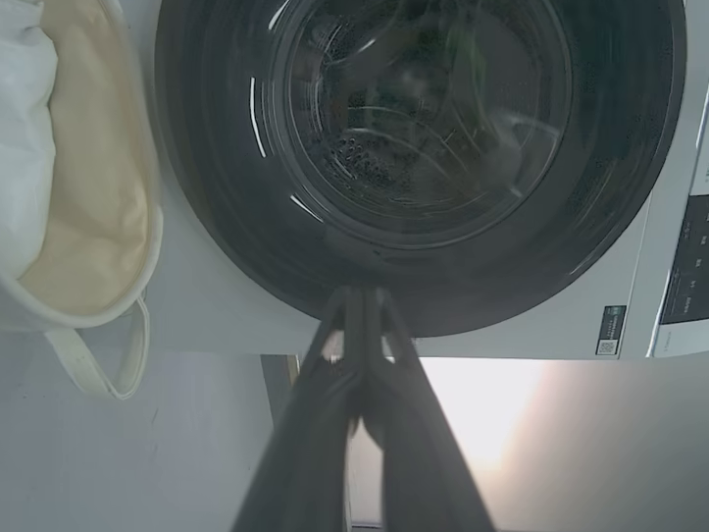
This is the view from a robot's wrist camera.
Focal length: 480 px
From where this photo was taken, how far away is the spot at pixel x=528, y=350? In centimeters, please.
The depth is 56.2 cm.

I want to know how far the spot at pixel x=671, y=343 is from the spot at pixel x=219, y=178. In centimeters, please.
I get 53.5 cm.

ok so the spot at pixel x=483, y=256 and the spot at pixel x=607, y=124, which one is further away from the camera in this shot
My answer is the spot at pixel x=483, y=256.

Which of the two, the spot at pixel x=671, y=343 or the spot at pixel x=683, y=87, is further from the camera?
The farther one is the spot at pixel x=671, y=343.

